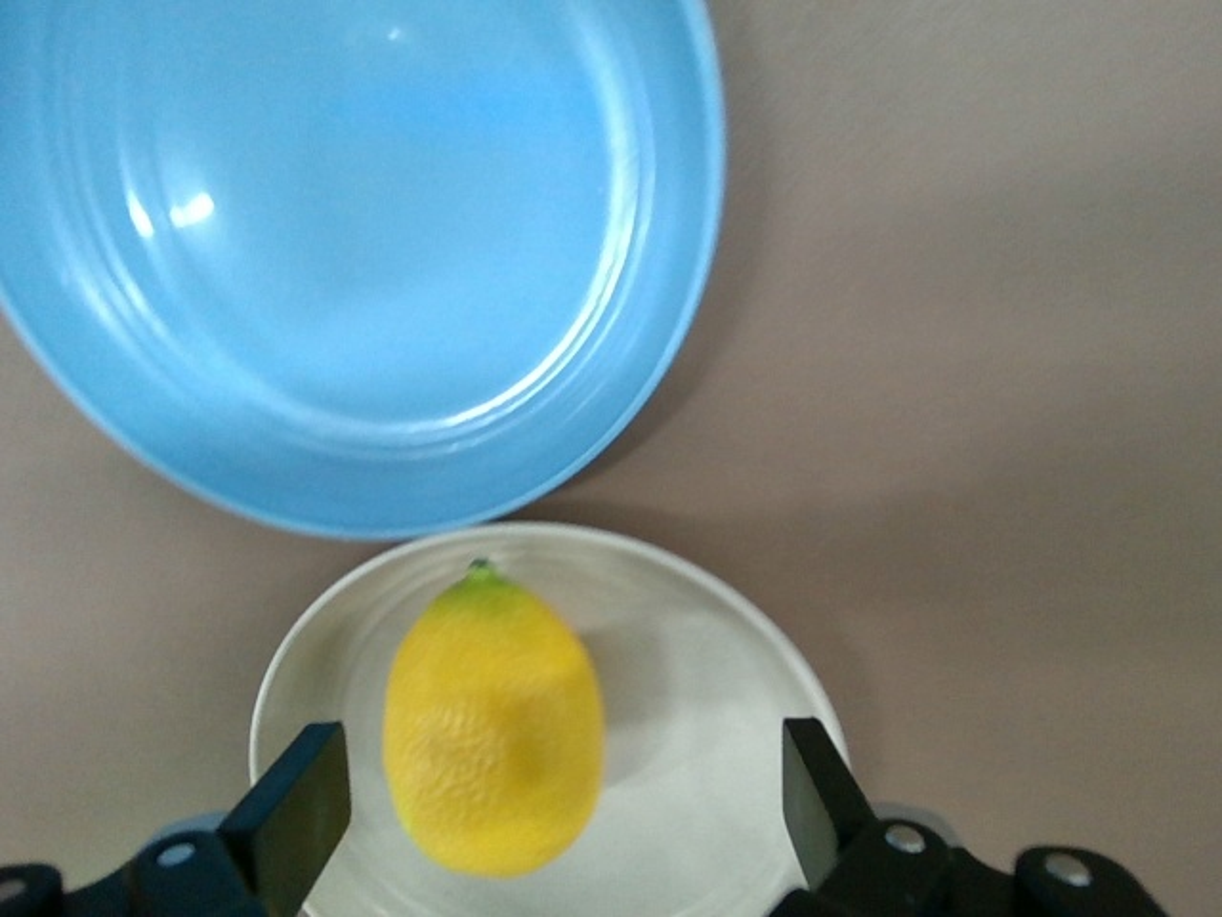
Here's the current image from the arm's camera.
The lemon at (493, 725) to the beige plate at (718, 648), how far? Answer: approximately 2.9 in
